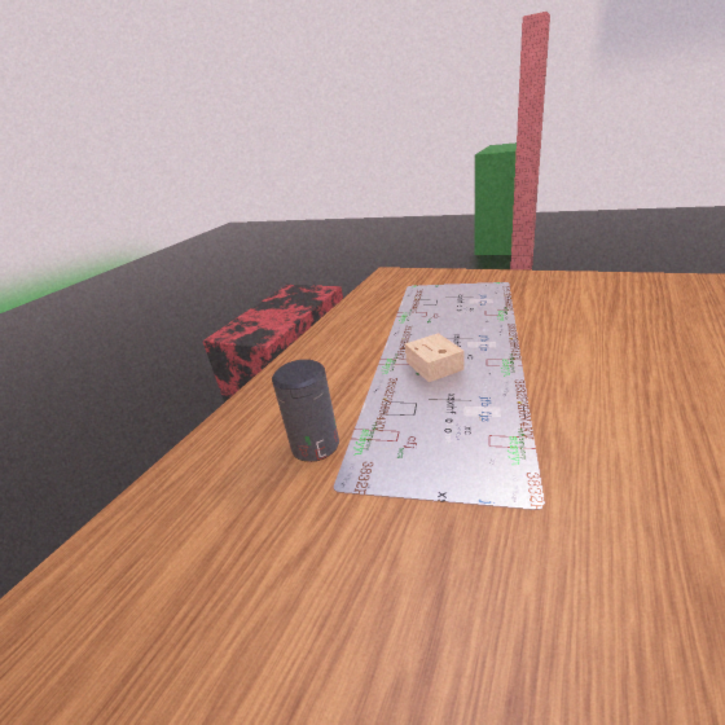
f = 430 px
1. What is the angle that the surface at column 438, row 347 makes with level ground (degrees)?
about 2°
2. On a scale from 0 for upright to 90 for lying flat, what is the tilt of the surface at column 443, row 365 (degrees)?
about 1°
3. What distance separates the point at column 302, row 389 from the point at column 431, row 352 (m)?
about 0.266 metres
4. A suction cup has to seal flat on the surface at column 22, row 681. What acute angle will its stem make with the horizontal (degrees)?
about 90°
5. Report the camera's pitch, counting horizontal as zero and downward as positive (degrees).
about 30°
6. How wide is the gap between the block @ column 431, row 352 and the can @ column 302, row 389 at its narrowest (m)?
about 0.179 metres
